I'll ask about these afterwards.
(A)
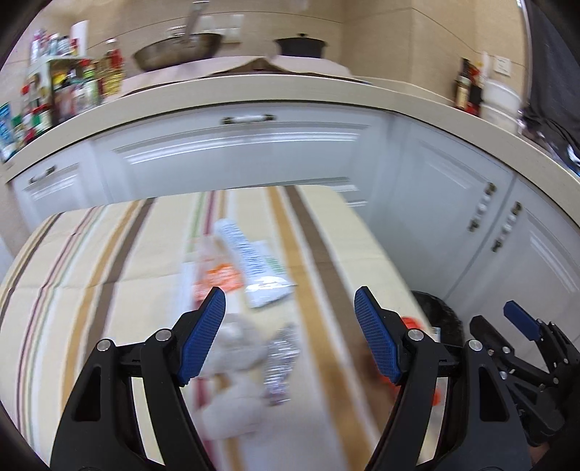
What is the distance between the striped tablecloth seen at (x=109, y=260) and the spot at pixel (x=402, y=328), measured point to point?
They're about 36.2 centimeters apart.
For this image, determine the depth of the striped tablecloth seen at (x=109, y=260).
It's about 25.2 centimeters away.
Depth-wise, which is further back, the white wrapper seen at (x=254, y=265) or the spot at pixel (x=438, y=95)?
It would be the spot at pixel (x=438, y=95).
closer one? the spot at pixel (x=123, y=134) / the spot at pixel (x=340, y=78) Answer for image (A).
It looks like the spot at pixel (x=123, y=134) is nearer.
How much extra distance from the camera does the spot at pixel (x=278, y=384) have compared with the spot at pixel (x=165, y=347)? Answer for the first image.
Estimated 7.8 centimeters.
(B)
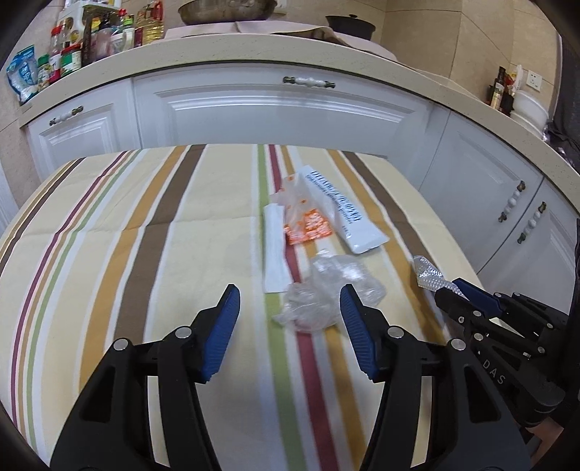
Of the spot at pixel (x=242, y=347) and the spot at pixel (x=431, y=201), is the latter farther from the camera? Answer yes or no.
Yes
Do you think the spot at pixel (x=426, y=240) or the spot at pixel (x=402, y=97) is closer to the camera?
The nearer one is the spot at pixel (x=426, y=240).
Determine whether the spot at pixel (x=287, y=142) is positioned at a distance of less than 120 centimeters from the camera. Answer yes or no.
Yes
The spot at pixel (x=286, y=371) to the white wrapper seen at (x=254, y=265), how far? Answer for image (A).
Just about 11.6 centimeters.
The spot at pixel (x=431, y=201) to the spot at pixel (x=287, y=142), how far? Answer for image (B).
I get 48.2 centimeters.
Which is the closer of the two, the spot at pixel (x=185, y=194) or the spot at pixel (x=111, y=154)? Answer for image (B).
That would be the spot at pixel (x=185, y=194).
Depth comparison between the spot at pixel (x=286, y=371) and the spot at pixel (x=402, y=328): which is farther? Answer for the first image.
Looks like the spot at pixel (x=286, y=371).
